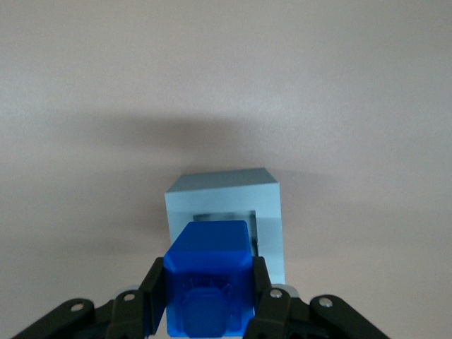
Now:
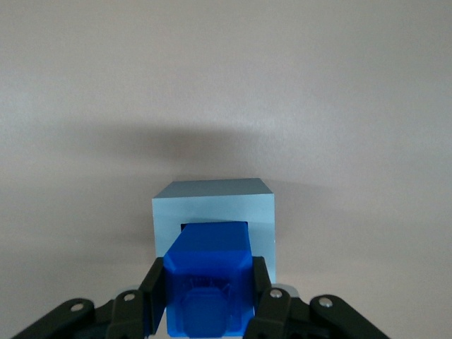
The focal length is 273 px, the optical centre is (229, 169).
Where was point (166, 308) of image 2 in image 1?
on the gripper
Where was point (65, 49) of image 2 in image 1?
[70, 40]
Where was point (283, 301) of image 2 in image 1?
on the gripper
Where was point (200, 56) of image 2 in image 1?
[204, 45]
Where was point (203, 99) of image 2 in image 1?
[208, 88]
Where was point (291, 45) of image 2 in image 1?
[295, 33]
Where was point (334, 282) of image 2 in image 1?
[339, 268]
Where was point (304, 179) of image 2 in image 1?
[309, 167]
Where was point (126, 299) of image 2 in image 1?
on the gripper
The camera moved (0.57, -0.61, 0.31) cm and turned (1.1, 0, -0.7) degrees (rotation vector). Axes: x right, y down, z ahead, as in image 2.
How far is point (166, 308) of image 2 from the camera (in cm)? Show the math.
Same point in image 1: it moves with the camera, so can't triangulate
Depth by eye: about 13.8 cm
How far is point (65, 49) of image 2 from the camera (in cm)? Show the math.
Same point in image 1: (70, 40)
Lens distortion: small
With the camera's turn undone = (70, 40) rotated by (-1.1, 0, 0.7) degrees = (73, 44)
Shift in x = 73 - 65 = 8 px, too small to triangulate
Depth by eye: about 26.3 cm
